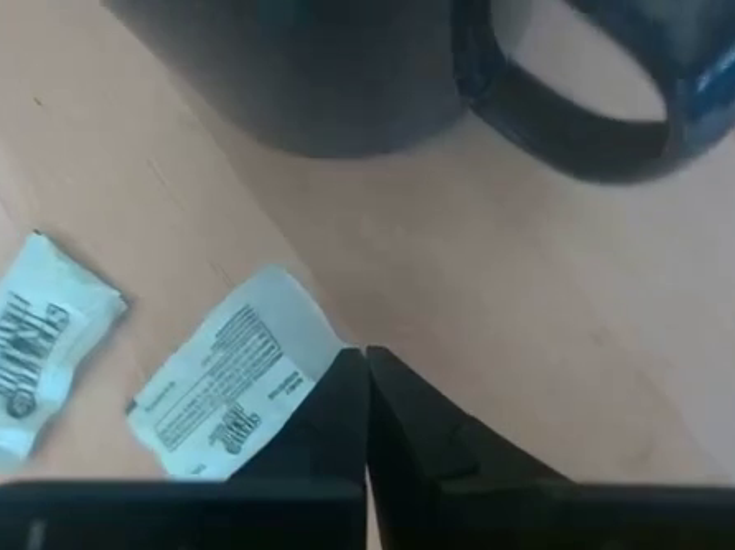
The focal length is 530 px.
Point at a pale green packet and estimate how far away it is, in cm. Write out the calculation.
Pixel: (236, 382)
Edges: (157, 459), (314, 301)
Span in pixels = √((314 − 157)² + (459 − 301)²) = 223 px
Actual span ≈ 5.8 cm
Depth = focal length × actual span ÷ span in pixels = 530 × 5.8 ÷ 223 = 13.8 cm
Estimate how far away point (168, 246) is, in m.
0.140
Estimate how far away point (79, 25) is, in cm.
14.9
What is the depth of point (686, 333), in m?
0.115
